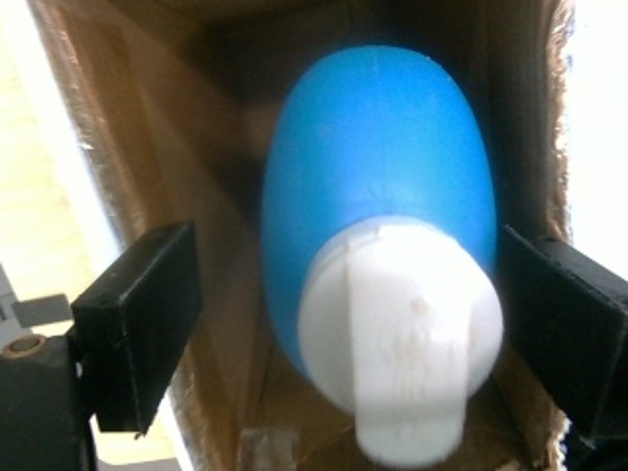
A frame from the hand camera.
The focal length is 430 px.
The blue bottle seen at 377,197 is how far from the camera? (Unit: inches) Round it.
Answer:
3
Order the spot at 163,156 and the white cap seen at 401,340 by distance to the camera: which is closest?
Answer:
white cap seen at 401,340
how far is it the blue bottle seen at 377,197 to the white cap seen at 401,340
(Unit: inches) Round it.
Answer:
1
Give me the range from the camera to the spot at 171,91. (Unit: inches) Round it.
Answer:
5
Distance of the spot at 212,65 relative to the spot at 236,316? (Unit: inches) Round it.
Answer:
4
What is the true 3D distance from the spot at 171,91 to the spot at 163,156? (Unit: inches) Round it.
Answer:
1
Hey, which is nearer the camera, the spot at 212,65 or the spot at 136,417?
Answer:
spot at 136,417
